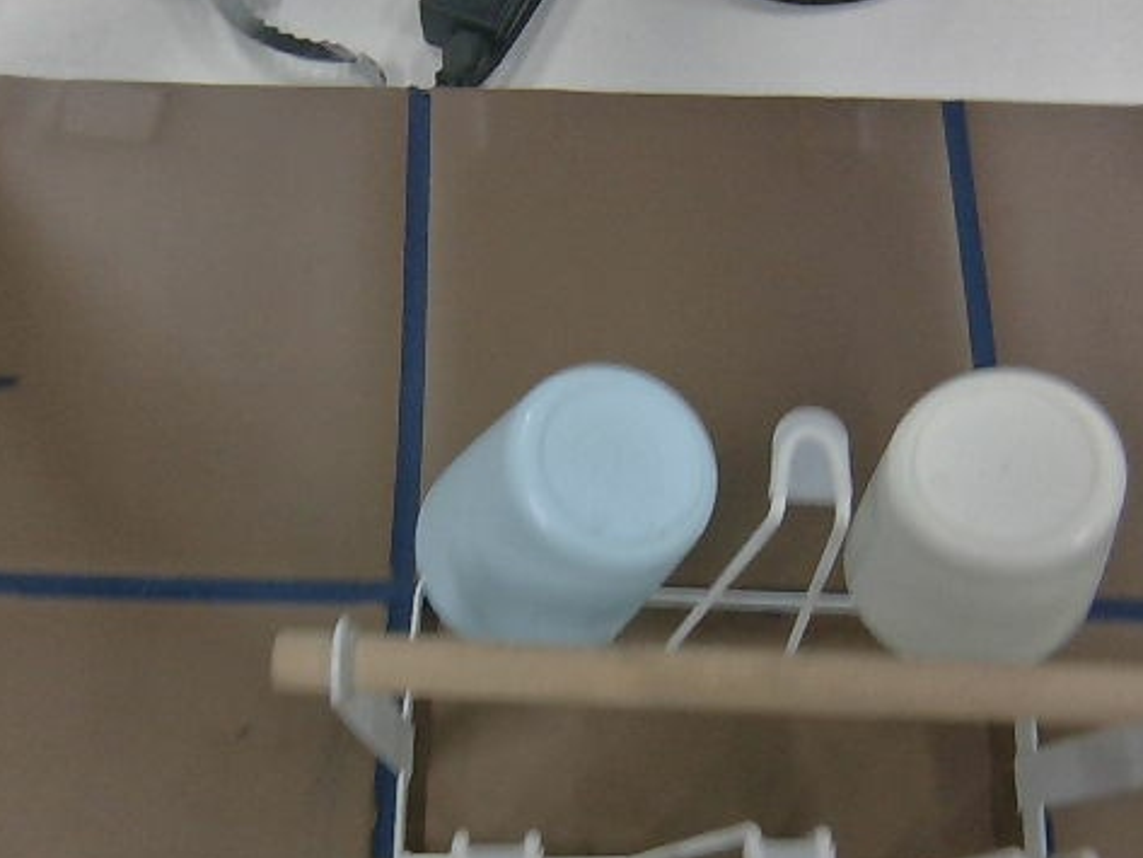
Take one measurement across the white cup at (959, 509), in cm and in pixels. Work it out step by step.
Physical size: about 6.4 cm
Edges: (872, 480), (1106, 558)
Size in the image = sqrt((1106 - 872)^2 + (558 - 480)^2) = 247 px
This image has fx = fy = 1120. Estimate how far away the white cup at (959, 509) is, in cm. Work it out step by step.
Distance from the camera = focal length * physical size / size in the image = 1120 * 6.4 / 247 = 29.0 cm
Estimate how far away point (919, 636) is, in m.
0.335
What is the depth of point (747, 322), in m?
0.471
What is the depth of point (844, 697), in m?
0.246
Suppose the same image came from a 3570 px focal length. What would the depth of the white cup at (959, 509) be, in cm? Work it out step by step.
Distance from the camera = focal length * physical size / size in the image = 3570 * 6.4 / 247 = 92.5 cm
